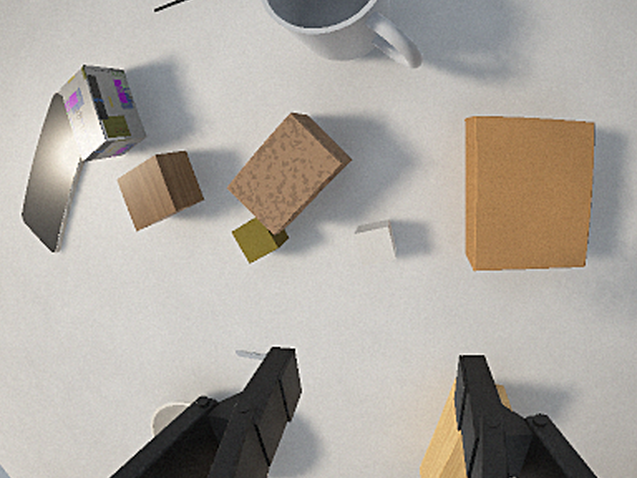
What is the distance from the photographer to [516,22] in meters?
0.217

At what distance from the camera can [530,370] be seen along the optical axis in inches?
11.17

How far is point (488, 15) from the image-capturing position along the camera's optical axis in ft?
0.723

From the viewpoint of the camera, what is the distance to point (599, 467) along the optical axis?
0.974ft

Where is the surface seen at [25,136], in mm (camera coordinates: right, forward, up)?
(-336, 337, 116)

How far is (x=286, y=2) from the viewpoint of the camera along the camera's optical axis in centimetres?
21.5

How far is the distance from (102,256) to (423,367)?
0.327 meters

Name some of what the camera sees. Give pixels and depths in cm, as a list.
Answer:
- block (257,239): 27.4 cm
- cube (375,243): 25.9 cm
- box (287,171): 23.9 cm

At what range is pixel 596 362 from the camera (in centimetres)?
26.7

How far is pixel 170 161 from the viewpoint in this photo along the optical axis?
0.893 ft

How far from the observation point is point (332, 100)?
263mm

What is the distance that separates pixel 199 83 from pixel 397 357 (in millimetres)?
277

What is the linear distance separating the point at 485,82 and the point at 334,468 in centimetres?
39.5

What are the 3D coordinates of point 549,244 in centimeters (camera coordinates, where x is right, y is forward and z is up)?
(14.9, 21.5, -0.2)
